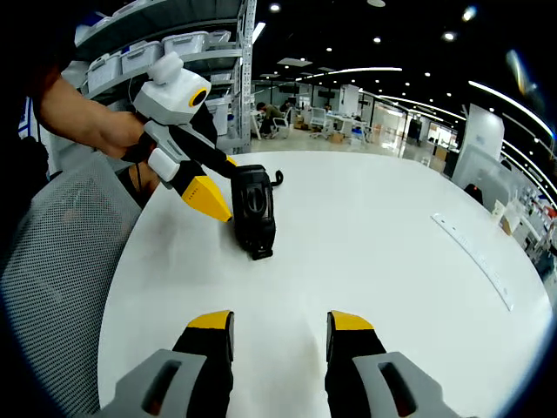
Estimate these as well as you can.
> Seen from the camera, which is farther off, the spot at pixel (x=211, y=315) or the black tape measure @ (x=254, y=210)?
the black tape measure @ (x=254, y=210)
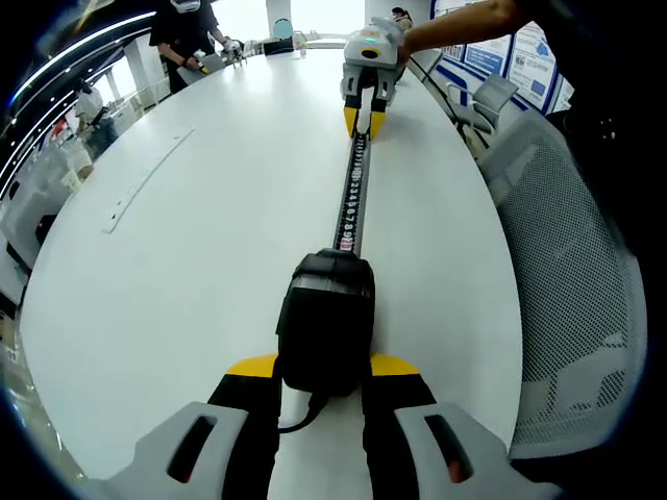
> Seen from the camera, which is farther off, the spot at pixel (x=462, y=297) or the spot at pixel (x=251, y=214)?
the spot at pixel (x=251, y=214)
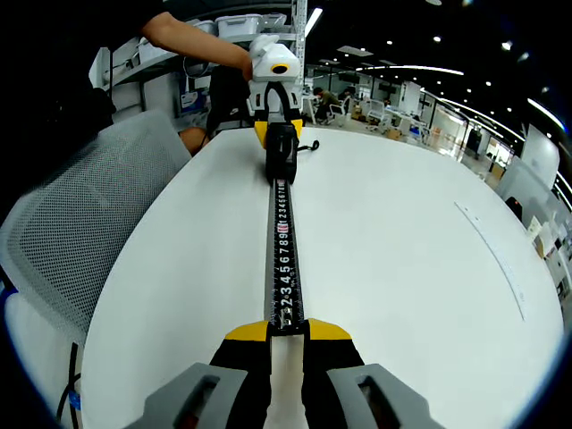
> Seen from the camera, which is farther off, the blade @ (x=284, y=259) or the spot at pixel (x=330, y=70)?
the spot at pixel (x=330, y=70)
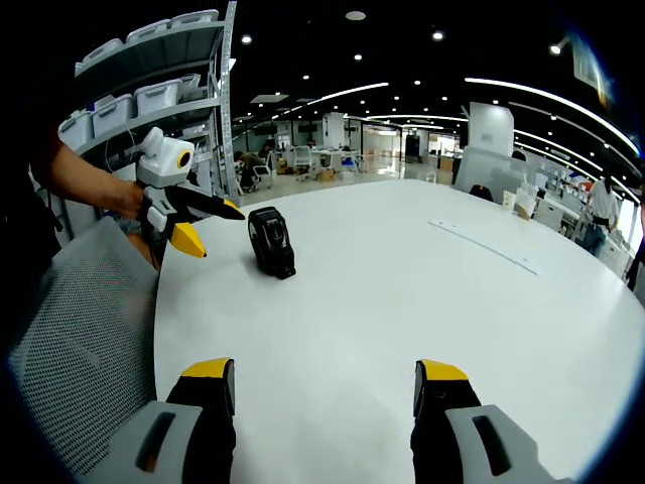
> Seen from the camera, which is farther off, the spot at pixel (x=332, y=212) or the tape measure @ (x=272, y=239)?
the spot at pixel (x=332, y=212)
